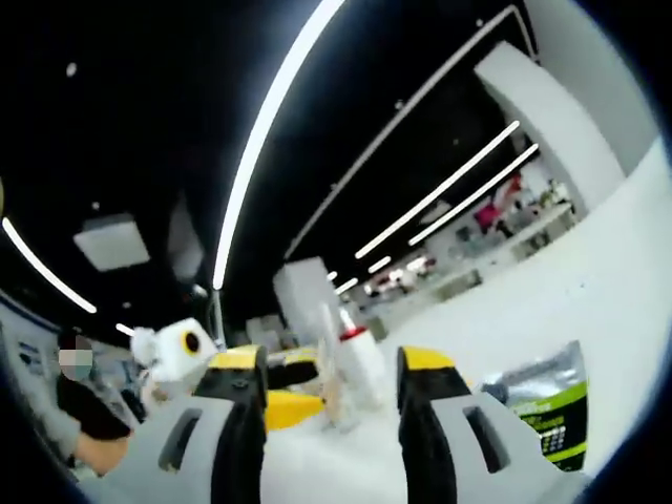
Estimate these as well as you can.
camera distance: the spot at pixel (235, 138) less than the spot at pixel (480, 381)? No
Tell me the distance from the viewpoint to the spot at pixel (444, 119). Answer in m. Around 2.60 metres
Guess how far the spot at pixel (218, 93) is from the lens. Answer in m. Around 1.39 metres
Can you tell how far the spot at pixel (284, 151) is from the camera? Answer in m. Around 2.44 metres
